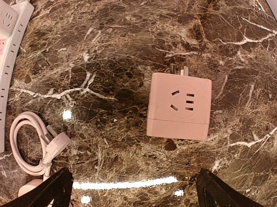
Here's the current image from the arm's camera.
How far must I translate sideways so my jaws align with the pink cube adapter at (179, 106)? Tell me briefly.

From here, 4.0 centimetres right.

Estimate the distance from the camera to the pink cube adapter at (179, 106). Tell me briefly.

Depth: 12.9 centimetres.

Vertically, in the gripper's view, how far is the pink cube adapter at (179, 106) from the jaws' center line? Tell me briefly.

Around 3.0 centimetres up, I think.

